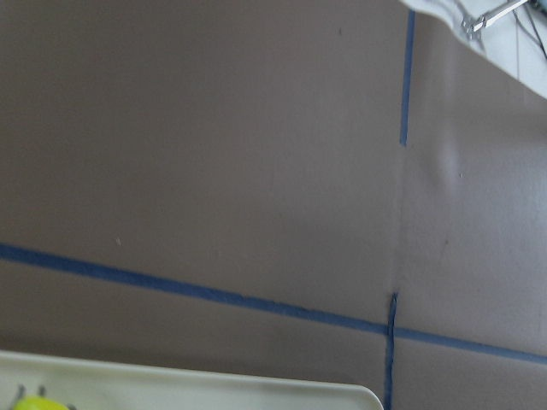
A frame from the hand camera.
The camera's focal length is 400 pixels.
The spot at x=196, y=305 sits 319 mm from the camera.
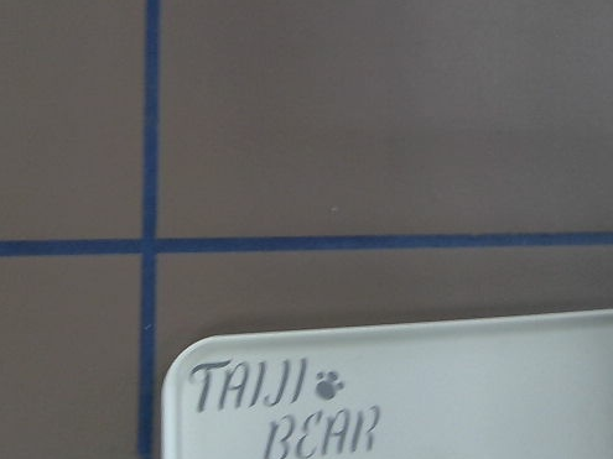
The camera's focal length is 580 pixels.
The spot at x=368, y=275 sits 411 mm from the camera.
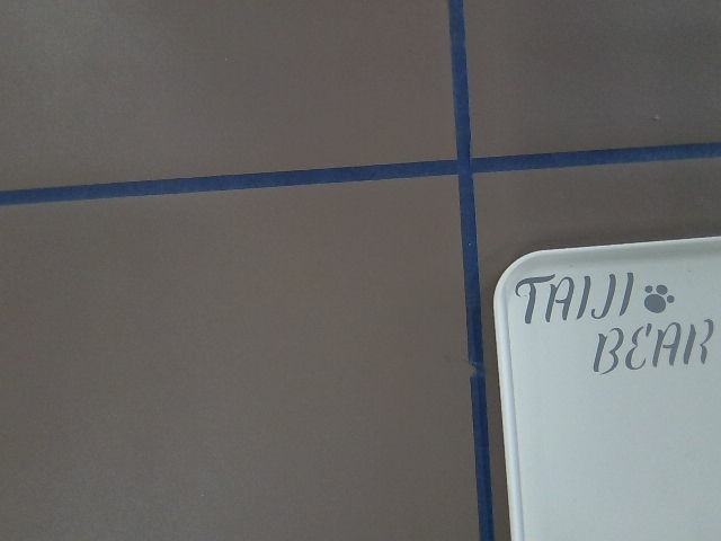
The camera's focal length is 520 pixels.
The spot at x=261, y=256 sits 353 mm from the camera.
